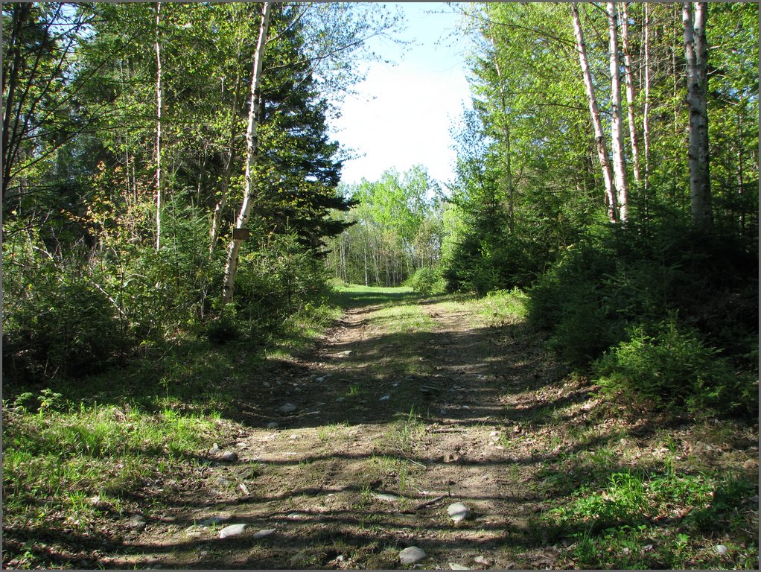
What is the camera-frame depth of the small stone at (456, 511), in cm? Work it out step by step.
Edges: (449, 516), (467, 507)
Physical span across the line of sight ≈ 16.8 cm
Span in pixels = √((467 − 449)² + (516 − 507)²) = 20 px
Focal length ≈ 460 px
Distance = focal length × physical span ÷ span in pixels = 460 × 16.8 ÷ 20 = 386.4 cm
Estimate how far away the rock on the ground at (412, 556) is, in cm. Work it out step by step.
Edges: (399, 560), (425, 552)
Physical span across the line of sight ≈ 18.6 cm
Span in pixels = √((425 − 399)² + (560 − 552)²) = 27 px
Distance = focal length × physical span ÷ span in pixels = 460 × 18.6 ÷ 27 = 316.9 cm
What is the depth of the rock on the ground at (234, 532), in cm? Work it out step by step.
Edges: (218, 533), (245, 528)
Physical span across the line of sight ≈ 21.1 cm
Span in pixels = √((245 − 218)² + (533 − 528)²) = 27 px
Distance = focal length × physical span ÷ span in pixels = 460 × 21.1 ÷ 27 = 359.5 cm
